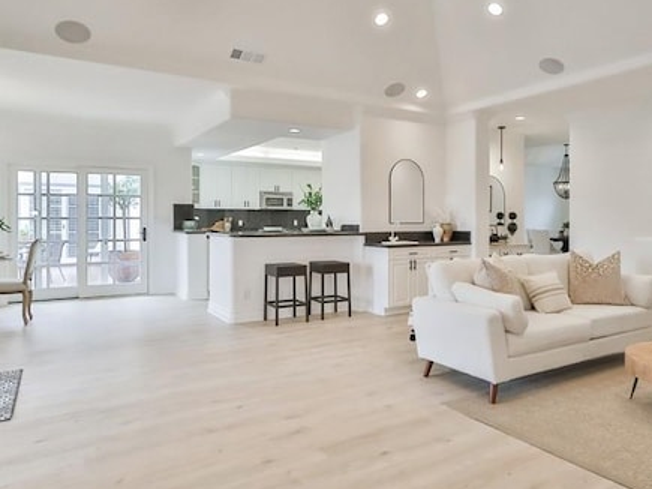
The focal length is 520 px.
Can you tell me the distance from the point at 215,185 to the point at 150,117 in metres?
2.72

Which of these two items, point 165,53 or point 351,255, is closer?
point 165,53

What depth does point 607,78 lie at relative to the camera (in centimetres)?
519

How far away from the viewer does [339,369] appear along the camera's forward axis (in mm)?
4202

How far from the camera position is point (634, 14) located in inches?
172

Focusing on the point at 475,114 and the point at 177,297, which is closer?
the point at 475,114

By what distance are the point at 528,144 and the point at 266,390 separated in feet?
28.1

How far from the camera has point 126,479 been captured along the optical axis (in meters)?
2.51

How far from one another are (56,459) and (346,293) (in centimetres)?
460

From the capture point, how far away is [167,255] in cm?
912

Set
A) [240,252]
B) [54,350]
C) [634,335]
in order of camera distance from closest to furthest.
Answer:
[634,335] → [54,350] → [240,252]

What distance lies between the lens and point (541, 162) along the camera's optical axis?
11.2 m

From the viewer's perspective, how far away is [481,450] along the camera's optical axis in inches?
103

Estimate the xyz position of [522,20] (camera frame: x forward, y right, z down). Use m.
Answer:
(5.12, 1.99, -2.26)

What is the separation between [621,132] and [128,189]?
24.6ft

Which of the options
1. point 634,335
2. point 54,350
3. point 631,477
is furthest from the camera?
point 54,350

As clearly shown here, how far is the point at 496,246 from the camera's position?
338 inches

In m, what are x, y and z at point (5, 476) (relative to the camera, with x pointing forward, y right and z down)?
(2.60, -1.51, 1.10)

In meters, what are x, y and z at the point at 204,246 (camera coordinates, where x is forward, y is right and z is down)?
(8.34, -1.86, 0.04)

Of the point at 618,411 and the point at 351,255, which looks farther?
the point at 351,255

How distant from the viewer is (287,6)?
530 centimetres

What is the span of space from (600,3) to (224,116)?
4191mm

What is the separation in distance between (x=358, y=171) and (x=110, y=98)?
329 cm
